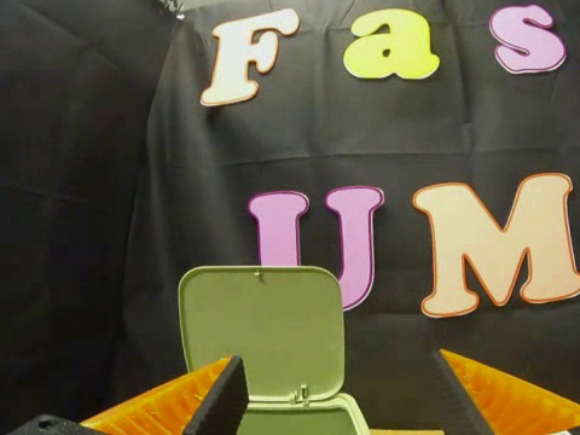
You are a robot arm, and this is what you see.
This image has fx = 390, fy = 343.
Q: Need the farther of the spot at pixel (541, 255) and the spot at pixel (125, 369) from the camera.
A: the spot at pixel (125, 369)
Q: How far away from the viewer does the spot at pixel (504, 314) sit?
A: 67.0 cm
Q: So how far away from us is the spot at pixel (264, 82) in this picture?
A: 93.8 cm
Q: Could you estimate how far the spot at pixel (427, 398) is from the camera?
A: 72.7 cm
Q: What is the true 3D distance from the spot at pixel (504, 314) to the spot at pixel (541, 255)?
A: 15.5 cm
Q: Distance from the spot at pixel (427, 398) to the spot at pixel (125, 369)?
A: 76.7 cm
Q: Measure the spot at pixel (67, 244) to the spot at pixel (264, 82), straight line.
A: 65.7 cm
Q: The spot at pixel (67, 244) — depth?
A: 76.2 cm
